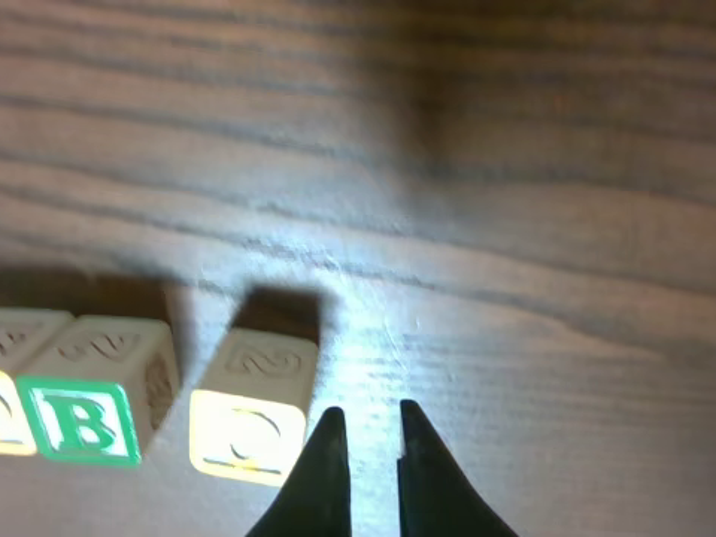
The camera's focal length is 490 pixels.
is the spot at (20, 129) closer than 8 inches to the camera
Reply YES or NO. YES.
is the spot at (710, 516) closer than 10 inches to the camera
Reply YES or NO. YES.
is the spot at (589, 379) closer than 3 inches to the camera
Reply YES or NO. NO.
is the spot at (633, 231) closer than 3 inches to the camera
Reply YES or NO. NO.
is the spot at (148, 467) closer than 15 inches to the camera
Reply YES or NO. YES.
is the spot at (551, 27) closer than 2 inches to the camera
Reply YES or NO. NO.
